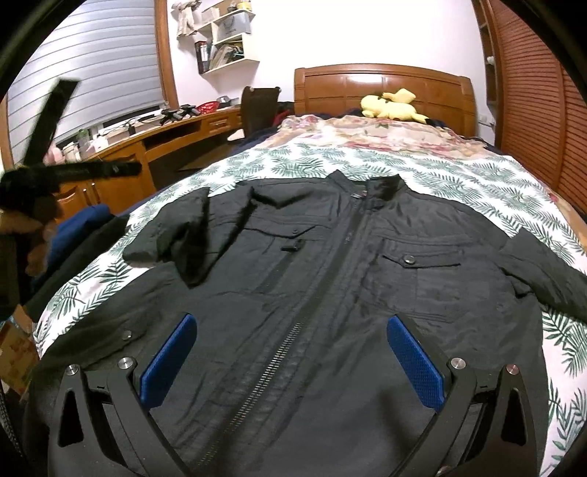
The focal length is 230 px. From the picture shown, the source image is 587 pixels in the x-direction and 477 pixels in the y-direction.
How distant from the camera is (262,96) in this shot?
1058 millimetres

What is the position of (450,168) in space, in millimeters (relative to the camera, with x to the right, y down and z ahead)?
(495, -244, 539)

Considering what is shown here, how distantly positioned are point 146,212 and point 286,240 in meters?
0.390

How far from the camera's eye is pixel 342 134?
0.964 meters

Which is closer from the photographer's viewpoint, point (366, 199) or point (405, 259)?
point (405, 259)

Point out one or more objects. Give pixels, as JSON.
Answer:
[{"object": "zip", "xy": [294, 330]}]

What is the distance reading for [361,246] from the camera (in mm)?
269

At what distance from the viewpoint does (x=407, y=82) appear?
1074mm

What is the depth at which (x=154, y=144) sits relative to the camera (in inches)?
36.30

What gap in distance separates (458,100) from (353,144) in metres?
1.088

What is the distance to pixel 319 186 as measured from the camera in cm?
41.5

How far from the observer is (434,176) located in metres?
0.479

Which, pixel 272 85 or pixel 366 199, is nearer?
pixel 366 199

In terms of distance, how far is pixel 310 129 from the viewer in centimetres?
111.1

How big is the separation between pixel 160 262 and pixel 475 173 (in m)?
0.823

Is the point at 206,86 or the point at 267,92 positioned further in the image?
the point at 206,86

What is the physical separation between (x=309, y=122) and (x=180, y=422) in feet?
4.499

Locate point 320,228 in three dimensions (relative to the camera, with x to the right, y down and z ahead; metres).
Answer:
(0.042, -0.026, 0.314)
